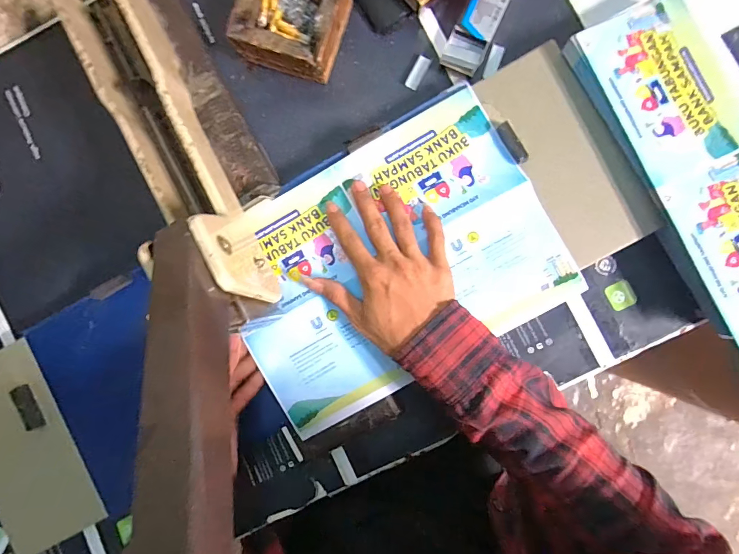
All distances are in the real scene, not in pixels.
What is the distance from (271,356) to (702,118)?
0.44 meters

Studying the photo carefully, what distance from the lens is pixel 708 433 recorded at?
1.07m

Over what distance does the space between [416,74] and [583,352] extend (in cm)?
32.8

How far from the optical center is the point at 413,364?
30.1 cm

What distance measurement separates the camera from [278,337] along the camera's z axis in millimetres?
353

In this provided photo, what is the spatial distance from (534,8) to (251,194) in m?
0.34

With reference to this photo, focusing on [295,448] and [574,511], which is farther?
[295,448]

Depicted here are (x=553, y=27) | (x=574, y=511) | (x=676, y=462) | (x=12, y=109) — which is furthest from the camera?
(x=676, y=462)

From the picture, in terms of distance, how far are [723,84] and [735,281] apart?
18.6cm

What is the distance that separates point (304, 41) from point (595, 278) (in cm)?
37.1

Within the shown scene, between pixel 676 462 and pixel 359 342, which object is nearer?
pixel 359 342

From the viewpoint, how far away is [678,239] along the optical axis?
320 millimetres

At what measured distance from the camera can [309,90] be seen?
1.291ft

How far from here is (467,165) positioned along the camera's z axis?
351 mm

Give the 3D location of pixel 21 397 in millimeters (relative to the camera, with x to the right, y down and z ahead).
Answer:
(-349, 120, 372)

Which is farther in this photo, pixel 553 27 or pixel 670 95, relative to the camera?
pixel 553 27

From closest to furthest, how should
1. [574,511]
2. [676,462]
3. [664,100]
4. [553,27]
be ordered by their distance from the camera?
[574,511] → [664,100] → [553,27] → [676,462]

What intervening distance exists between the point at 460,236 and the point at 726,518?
1408 mm

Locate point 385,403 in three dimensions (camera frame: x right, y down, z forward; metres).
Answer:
(0.015, 0.122, 0.356)

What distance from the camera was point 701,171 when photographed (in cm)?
32.2

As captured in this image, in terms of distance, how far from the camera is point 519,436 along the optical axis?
28.5 cm

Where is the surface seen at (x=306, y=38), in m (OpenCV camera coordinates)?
(-0.062, -0.236, 0.367)

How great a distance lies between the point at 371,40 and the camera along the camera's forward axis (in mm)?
391
